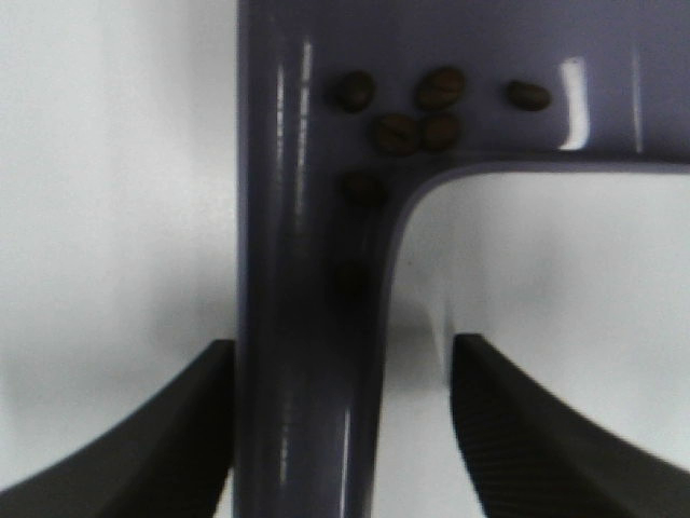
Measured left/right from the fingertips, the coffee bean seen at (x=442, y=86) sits 0.9 inches right.
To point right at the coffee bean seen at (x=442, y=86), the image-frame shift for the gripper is up.
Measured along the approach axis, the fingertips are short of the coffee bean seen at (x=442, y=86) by 0.7 inches.
